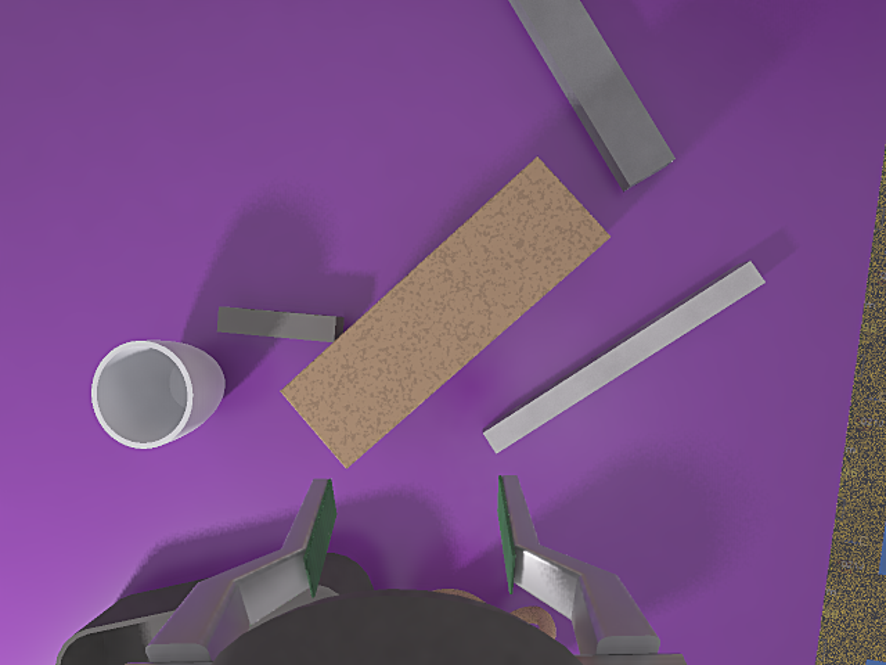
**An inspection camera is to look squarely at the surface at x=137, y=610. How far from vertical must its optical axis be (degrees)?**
90

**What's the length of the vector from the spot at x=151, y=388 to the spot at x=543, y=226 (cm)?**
29.8

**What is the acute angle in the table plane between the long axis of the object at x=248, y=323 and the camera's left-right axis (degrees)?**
5

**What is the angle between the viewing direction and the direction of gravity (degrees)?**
5

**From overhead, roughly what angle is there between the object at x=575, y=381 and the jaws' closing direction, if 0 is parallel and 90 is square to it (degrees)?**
33

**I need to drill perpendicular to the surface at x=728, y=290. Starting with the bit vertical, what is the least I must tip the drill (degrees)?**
0

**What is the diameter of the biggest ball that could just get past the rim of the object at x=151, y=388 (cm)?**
6.2

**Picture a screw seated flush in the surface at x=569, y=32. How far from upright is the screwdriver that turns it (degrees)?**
0

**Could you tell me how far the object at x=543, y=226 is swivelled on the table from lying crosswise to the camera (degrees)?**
42

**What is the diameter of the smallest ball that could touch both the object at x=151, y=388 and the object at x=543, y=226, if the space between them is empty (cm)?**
6.2

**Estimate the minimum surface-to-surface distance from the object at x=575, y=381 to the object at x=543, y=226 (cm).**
4.6

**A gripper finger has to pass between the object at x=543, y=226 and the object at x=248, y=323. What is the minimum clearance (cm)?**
0.9

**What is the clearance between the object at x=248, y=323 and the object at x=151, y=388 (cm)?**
1.7

